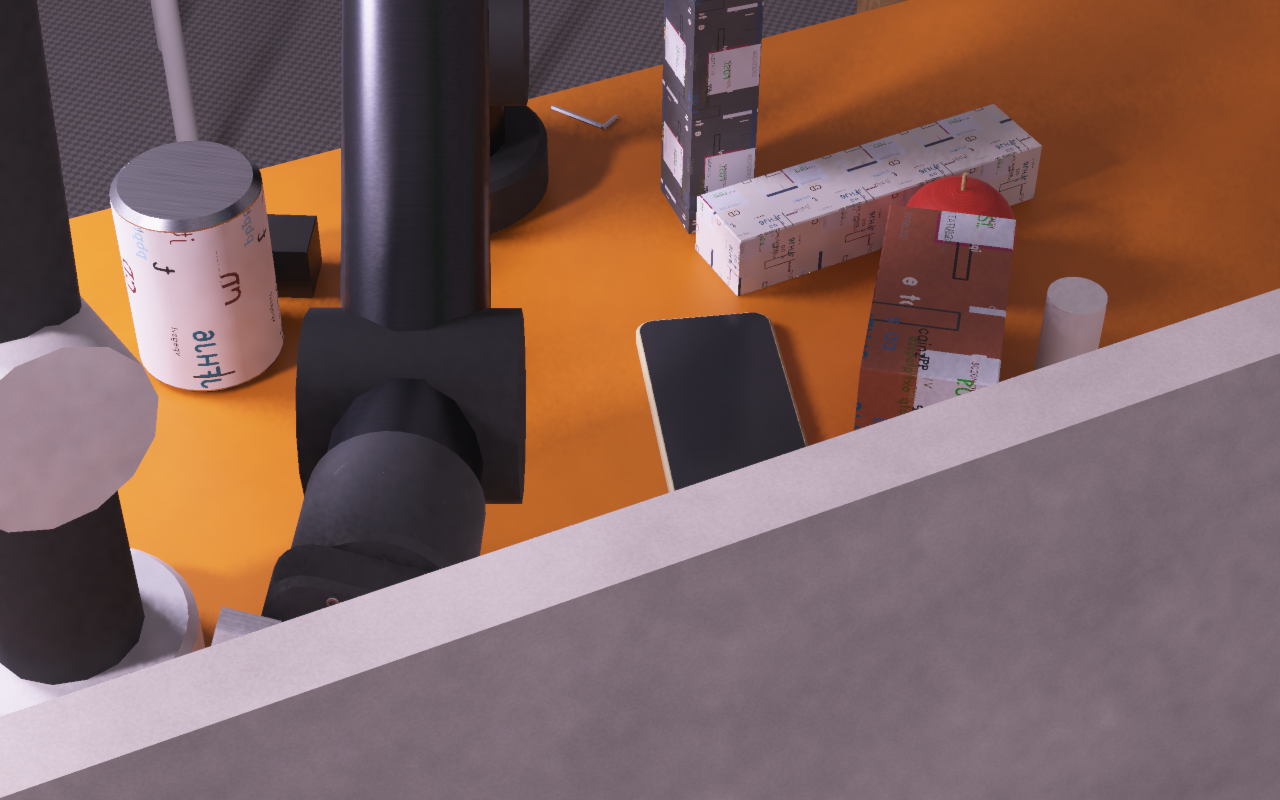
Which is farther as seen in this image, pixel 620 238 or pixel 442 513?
pixel 620 238

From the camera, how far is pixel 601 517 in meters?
0.470

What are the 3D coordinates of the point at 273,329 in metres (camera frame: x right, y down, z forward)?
(-0.188, -0.036, 1.098)

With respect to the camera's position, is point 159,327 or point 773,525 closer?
point 773,525

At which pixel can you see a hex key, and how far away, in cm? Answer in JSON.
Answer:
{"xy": [584, 118], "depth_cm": 127.9}

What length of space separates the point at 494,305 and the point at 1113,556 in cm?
65.2

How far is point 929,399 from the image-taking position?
3.275ft

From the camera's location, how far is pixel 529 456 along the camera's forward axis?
1062mm

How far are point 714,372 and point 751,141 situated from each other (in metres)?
0.148

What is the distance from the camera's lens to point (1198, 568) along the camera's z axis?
0.558 metres

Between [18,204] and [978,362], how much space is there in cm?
45.2

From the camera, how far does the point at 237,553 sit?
1.011 m

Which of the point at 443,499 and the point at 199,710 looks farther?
the point at 443,499

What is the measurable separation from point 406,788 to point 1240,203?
87.8cm

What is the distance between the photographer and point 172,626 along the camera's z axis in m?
0.929

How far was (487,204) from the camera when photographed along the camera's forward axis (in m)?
0.949

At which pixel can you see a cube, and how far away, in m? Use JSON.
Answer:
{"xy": [295, 254], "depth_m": 1.134}

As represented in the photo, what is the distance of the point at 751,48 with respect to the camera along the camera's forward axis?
1130 millimetres

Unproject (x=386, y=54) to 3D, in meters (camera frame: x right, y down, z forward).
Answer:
(-0.110, -0.151, 0.932)
